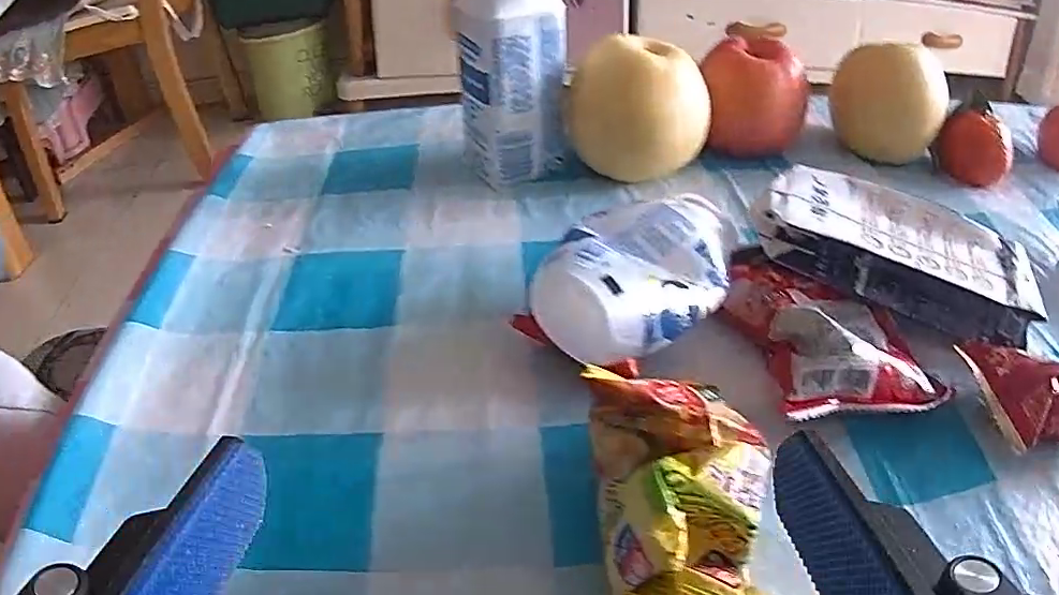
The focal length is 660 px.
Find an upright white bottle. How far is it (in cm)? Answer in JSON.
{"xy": [510, 56], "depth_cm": 31.7}
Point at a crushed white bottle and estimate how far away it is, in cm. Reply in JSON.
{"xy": [628, 281], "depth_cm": 21.8}
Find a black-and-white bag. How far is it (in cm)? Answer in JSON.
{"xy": [896, 249], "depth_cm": 24.6}
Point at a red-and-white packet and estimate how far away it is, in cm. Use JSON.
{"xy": [842, 356], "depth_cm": 20.8}
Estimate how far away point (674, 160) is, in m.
0.345
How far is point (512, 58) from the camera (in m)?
0.318
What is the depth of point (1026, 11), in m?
1.309
